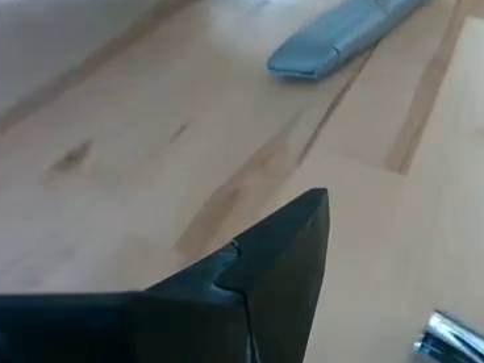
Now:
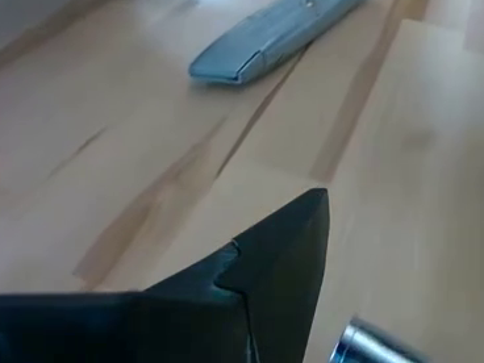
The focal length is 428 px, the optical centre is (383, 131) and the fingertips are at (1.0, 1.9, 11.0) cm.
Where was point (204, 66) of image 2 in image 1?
[281, 61]
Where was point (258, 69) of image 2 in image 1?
[332, 64]
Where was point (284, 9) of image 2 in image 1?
[354, 7]
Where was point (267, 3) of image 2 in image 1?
[336, 2]
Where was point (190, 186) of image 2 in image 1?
[273, 172]
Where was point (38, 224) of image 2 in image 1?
[140, 204]
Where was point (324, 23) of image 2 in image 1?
[392, 20]
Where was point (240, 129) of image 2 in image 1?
[316, 121]
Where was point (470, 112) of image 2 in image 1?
out of view
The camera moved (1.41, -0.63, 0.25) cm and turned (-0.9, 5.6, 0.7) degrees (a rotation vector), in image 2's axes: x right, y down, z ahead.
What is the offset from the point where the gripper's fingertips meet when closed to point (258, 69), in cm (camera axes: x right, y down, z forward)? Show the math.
Same point in image 1: (332, 64)
Lens distortion: small
Corrected for the turn = (332, 64) rotated by (0.9, -5.6, -0.7) degrees = (288, 57)
Parallax in x = 288 − 258 = 30 px
Pixels from centre = 288 − 383 = -95 px
Depth = (focal length × move right − pixels from centre × move ahead) / parallax = (428 × 1.41 − (-95) × 0.25) / 30 = (603.48 − (-23.75)) / 30 = 627.23 / 30 = 20.9 cm
Right of the camera = (x − centre x) × depth / focal length = (258 − 383) × 20.9 / 428 = -6.1 cm
Down from the camera = (y − centre y) × depth / focal length = (69 − 131) × 20.9 / 428 = -3.0 cm
Offset = (right, down, depth) − fingertips = (-6.1, -3.0, 20.9) − (1.0, 1.9, 11.0) = (-7.1, -4.9, 9.9) cm
Between the fingers? no
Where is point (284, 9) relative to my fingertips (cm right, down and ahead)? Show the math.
Same point in image 1: (354, 7)
Lens distortion: small
Corrected for the turn = (354, 7) rotated by (0.9, -5.6, -0.7) degrees = (310, -1)
Parallax in x = 310 − 284 = 26 px
Pixels from centre = 310 − 383 = -73 px
Depth = (focal length × move right − pixels from centre × move ahead) / parallax = (428 × 1.41 − (-73) × 0.25) / 26 = (603.48 − (-18.25)) / 26 = 621.73 / 26 = 23.9 cm
Right of the camera = (x − centre x) × depth / focal length = (284 − 383) × 23.9 / 428 = -5.5 cm
Down from the camera = (y − centre y) × depth / focal length = (9 − 131) × 23.9 / 428 = -6.8 cm
Offset = (right, down, depth) − fingertips = (-5.5, -6.8, 23.9) − (1.0, 1.9, 11.0) = (-6.5, -8.7, 12.9) cm
Between the fingers? no
